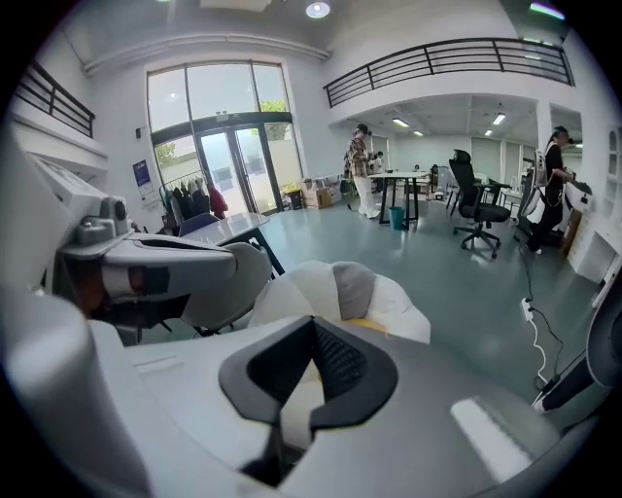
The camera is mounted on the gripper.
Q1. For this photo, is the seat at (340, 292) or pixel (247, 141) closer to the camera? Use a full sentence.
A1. Depth-wise, of the seat at (340, 292) and pixel (247, 141), the nearer is the seat at (340, 292).

